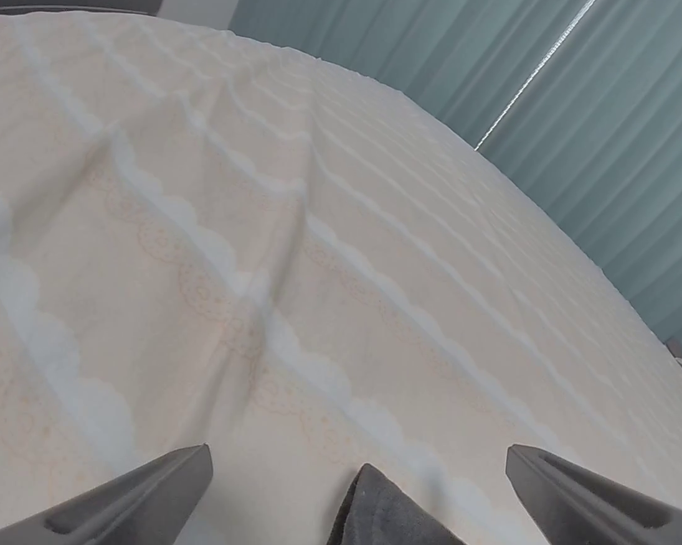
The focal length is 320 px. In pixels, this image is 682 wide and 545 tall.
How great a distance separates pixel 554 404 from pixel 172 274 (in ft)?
0.833

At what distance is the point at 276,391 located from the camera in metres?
0.110

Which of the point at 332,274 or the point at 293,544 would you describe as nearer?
the point at 293,544

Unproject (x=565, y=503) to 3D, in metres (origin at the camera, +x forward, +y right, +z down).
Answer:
(0.055, 0.053, 0.054)

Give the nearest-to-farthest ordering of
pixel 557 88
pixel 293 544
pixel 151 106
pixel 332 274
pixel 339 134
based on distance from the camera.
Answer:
pixel 293 544, pixel 332 274, pixel 151 106, pixel 339 134, pixel 557 88

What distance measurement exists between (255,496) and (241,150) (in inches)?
8.10

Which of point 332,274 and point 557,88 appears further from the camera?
point 557,88

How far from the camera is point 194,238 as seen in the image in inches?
5.47

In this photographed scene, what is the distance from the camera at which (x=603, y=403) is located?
243 mm

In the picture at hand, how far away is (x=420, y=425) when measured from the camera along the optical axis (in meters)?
0.130

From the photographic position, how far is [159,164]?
162 mm

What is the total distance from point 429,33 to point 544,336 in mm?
1450

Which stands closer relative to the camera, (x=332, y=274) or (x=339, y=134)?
(x=332, y=274)

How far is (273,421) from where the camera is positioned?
0.102 metres

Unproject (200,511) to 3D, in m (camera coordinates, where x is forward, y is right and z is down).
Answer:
(0.071, -0.040, 0.065)

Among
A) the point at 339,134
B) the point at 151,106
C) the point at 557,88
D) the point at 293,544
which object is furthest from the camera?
the point at 557,88

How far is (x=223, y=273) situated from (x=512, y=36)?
4.956 feet

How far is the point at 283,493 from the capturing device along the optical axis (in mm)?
86

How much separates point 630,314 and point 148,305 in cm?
113.5

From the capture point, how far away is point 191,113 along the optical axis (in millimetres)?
215

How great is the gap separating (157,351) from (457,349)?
0.513ft

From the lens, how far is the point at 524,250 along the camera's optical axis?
16.90 inches

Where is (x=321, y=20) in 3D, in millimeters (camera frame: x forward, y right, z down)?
(1381, -106, -1255)
